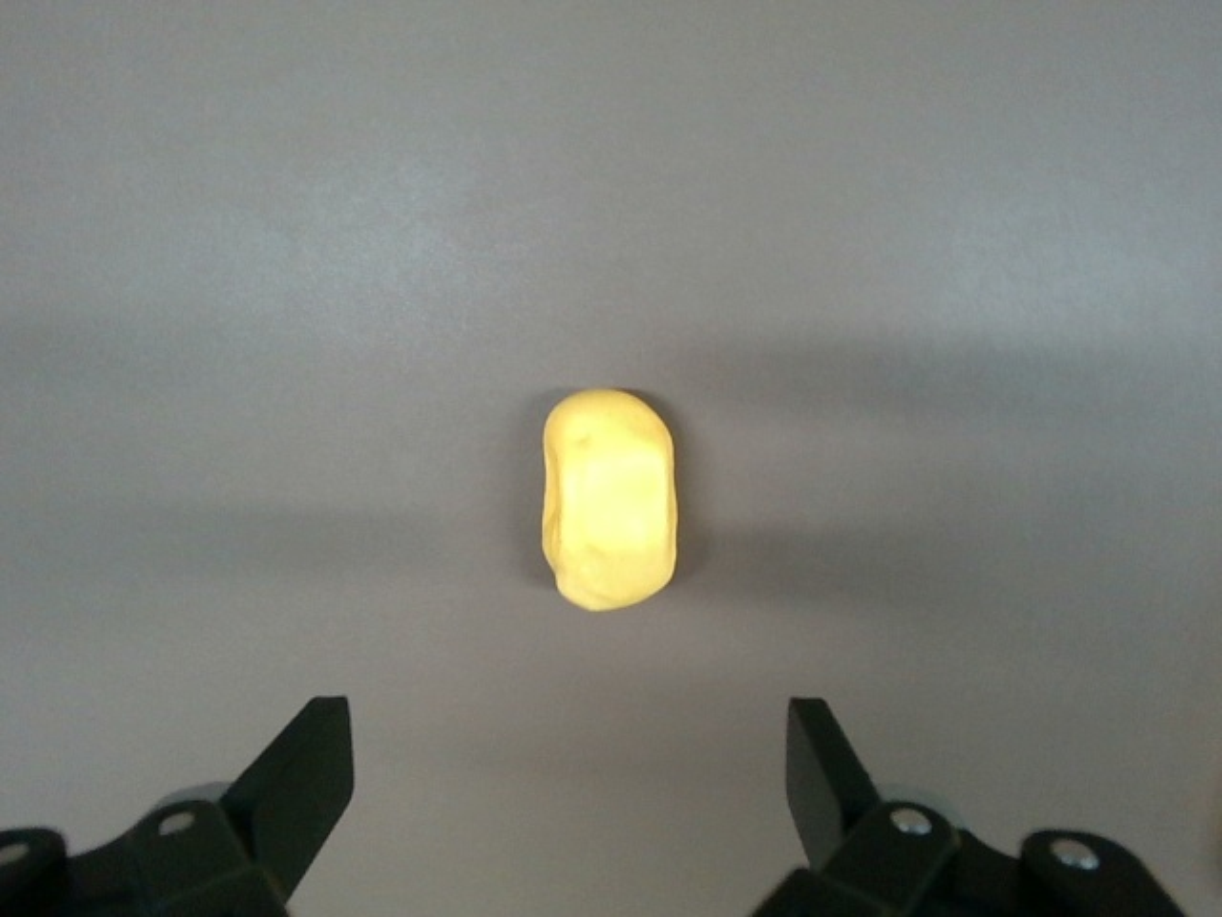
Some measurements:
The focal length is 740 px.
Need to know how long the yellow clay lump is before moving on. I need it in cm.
It's about 8.7 centimetres long.
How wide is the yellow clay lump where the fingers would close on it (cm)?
About 5.1 centimetres.
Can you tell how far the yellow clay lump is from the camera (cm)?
About 28.8 centimetres from the camera.
